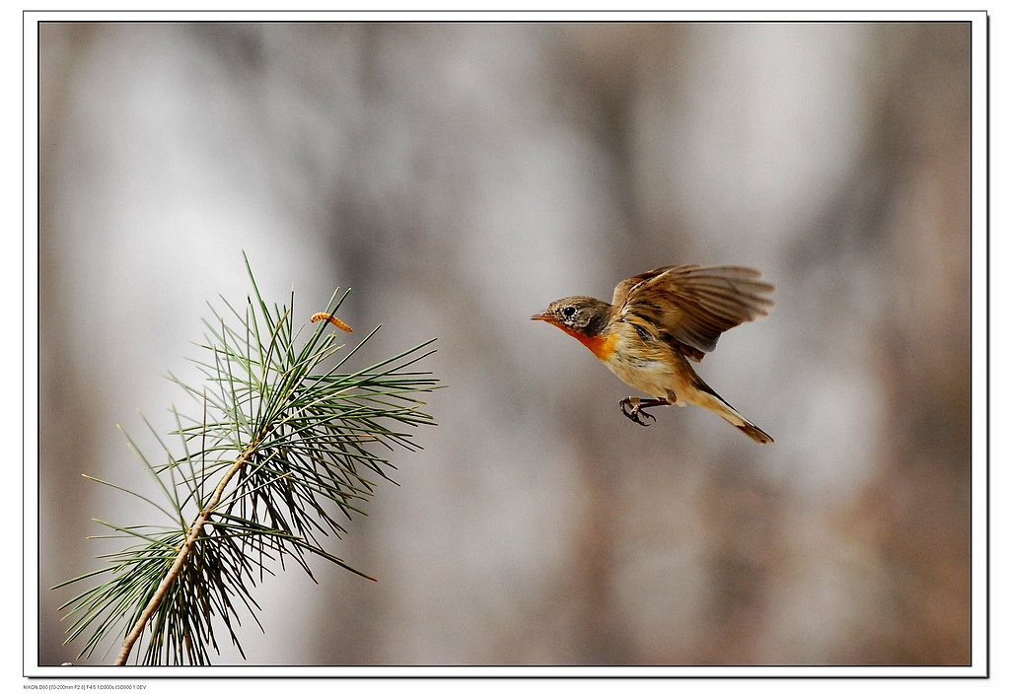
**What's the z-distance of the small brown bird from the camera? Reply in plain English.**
The picture puts the small brown bird at a depth of 492mm.

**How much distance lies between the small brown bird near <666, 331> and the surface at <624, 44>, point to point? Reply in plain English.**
As the crow flies, the small brown bird near <666, 331> to the surface at <624, 44> is 159mm.

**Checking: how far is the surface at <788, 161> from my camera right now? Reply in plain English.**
In camera coordinates, the surface at <788, 161> has a depth of 546mm.

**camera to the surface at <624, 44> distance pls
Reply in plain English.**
The surface at <624, 44> appears at a camera distance of 531mm.

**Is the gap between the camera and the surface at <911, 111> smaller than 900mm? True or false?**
True.

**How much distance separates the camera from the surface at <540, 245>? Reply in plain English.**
The surface at <540, 245> sits 566mm from the camera.

